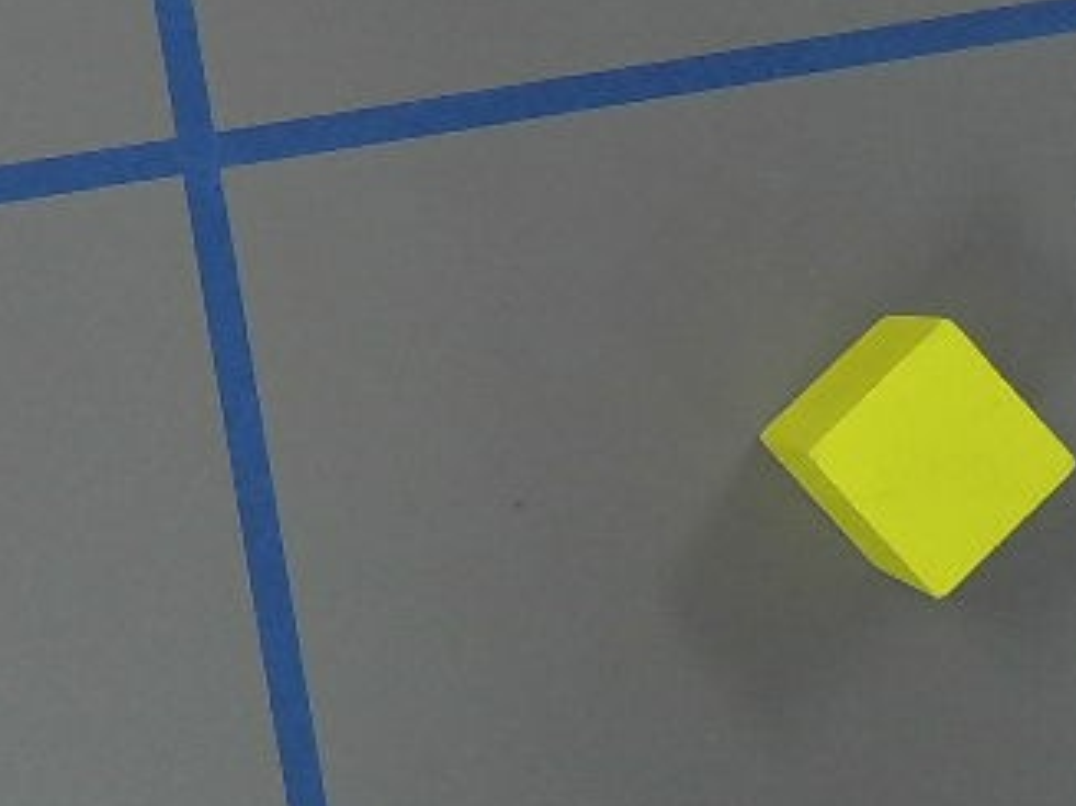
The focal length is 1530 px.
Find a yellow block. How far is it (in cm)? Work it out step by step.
Position in the image: (922, 455)
Edge pixels: (837, 359), (1003, 541)
Apparent span = sqrt((1003 - 837)^2 + (541 - 359)^2) = 246 px
Actual span ≈ 6.4 cm
Depth = focal length * actual span / apparent span = 1530 * 6.4 / 246 = 39.8 cm
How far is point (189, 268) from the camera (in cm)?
40.8
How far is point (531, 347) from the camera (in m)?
0.416
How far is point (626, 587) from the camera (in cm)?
41.7
